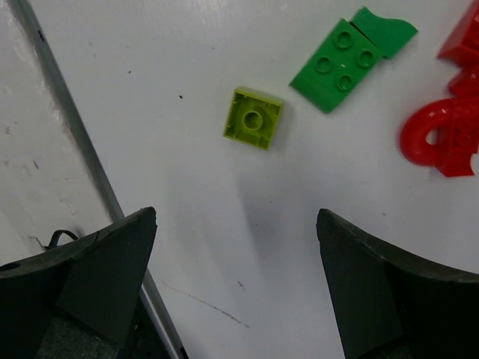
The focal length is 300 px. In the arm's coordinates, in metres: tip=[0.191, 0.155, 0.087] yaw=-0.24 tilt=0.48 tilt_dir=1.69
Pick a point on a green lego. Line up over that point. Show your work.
Green lego: pixel (255, 111)
Where the gripper would land: (258, 158)
Offset right in the image ≈ 0.002 m
Offset up in the image ≈ 0.040 m
Image right, in the arm's axes = (cos(yaw), sin(yaw)) = (cos(-0.24), sin(-0.24)) = (0.971, -0.238)
Image up, in the arm's axes = (-sin(yaw), cos(yaw)) = (0.238, 0.971)
Move = offset right × image right + offset up × image up = 0.002 × (0.971, -0.238) + 0.040 × (0.238, 0.971) = (0.011, 0.038) m
Target = tip + move = (0.191, 0.155) + (0.011, 0.038) = (0.202, 0.193) m
Distance to move = √(0.011² + 0.038²) = 0.040 m
Already lined up (within 0.02 m)? 0.040 ≥ 0.02, so no
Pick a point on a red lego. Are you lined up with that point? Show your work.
Red lego: pixel (453, 116)
Where the gripper would land: (258, 158)
Offset right in the image ≈ 0.117 m
Offset up in the image ≈ 0.041 m
Image right, in the arm's axes = (cos(yaw), sin(yaw)) = (cos(-0.24), sin(-0.24)) = (0.971, -0.238)
Image up, in the arm's axes = (-sin(yaw), cos(yaw)) = (0.238, 0.971)
Move = offset right × image right + offset up × image up = 0.117 × (0.971, -0.238) + 0.041 × (0.238, 0.971) = (0.123, 0.012) m
Target = tip + move = (0.191, 0.155) + (0.123, 0.012) = (0.314, 0.167) m
Distance to move = √(0.123² + 0.012²) = 0.124 m
Lined up (within 0.02 m)? 0.124 ≥ 0.02, so no
